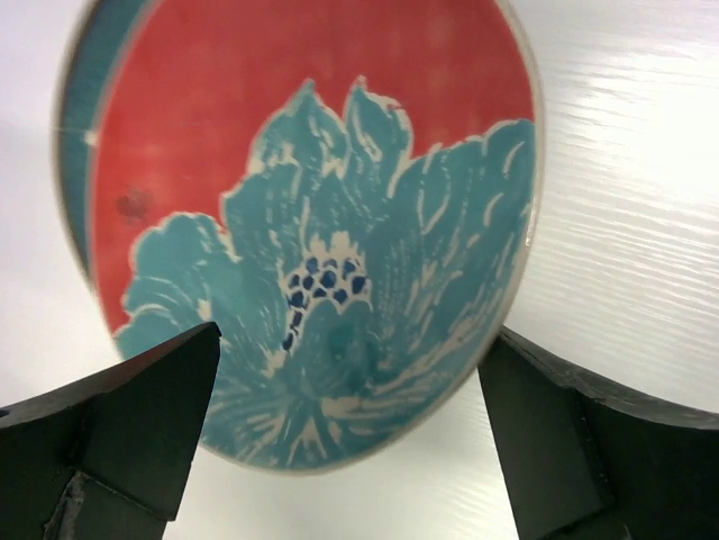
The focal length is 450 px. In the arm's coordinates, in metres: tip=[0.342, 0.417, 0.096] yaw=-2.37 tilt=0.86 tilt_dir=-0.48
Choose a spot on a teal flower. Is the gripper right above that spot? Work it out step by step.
Teal flower: at (353, 276)
Spot straight below the gripper: (392, 308)
Offset right in the image ≈ -0.003 m
Offset up in the image ≈ 0.017 m
Image right, in the arm's axes = (cos(yaw), sin(yaw)) = (cos(-2.37), sin(-2.37)) = (-0.717, -0.697)
Image up, in the arm's axes = (-sin(yaw), cos(yaw)) = (0.697, -0.717)
Move = offset right × image right + offset up × image up = -0.003 × (-0.717, -0.697) + 0.017 × (0.697, -0.717) = (0.014, -0.010) m
New position = tip + move = (0.342, 0.417) + (0.014, -0.010) = (0.356, 0.407) m
Distance to move = √(0.014² + (-0.010)²) = 0.017 m
Lined up (within 0.02 m)? 0.017 < 0.02, so yes
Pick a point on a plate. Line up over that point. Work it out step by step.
Plate: at (306, 174)
Spot straight below the gripper: (392, 308)
Offset right in the image ≈ -0.025 m
Offset up in the image ≈ 0.056 m
Image right, in the arm's axes = (cos(yaw), sin(yaw)) = (cos(-2.37), sin(-2.37)) = (-0.717, -0.697)
Image up, in the arm's axes = (-sin(yaw), cos(yaw)) = (0.697, -0.717)
Move = offset right × image right + offset up × image up = -0.025 × (-0.717, -0.697) + 0.056 × (0.697, -0.717) = (0.057, -0.023) m
New position = tip + move = (0.342, 0.417) + (0.057, -0.023) = (0.399, 0.394) m
Distance to move = √(0.057² + (-0.023)²) = 0.061 m
Lined up before moving (within 0.02 m)? 0.061 ≥ 0.02, so no
